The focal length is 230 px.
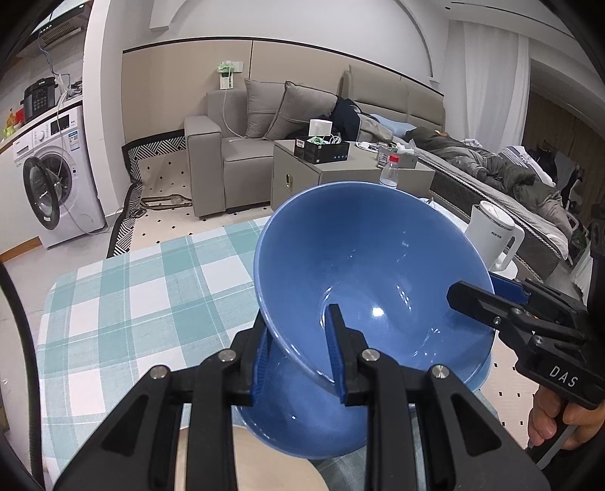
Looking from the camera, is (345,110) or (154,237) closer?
(154,237)

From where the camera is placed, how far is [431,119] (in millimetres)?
2394

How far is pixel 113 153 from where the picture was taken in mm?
1025

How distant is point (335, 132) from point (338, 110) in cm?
19.2

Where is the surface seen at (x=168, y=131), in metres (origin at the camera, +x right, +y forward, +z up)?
(-1.040, 1.429, 0.939)

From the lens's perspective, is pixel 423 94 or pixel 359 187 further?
pixel 423 94

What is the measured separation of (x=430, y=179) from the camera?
1041 millimetres

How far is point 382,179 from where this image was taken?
0.74m

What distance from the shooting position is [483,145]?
2.12 metres

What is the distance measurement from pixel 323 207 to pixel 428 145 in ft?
6.12

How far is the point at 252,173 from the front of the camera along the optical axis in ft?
4.03

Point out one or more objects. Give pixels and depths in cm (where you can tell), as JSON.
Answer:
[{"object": "large blue bowl", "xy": [371, 272], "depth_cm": 19.6}, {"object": "beige plate", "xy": [242, 461]}, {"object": "grey cabinet", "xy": [340, 178]}, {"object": "checked tablecloth", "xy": [132, 302], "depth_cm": 31.6}]

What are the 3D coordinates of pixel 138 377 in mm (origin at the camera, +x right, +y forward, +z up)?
(-223, 225, -174)

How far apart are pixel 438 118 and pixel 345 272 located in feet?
11.48

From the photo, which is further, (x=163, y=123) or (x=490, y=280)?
(x=163, y=123)

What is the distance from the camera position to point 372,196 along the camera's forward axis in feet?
0.60

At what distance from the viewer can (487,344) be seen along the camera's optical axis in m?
0.10

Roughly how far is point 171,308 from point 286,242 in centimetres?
28.5
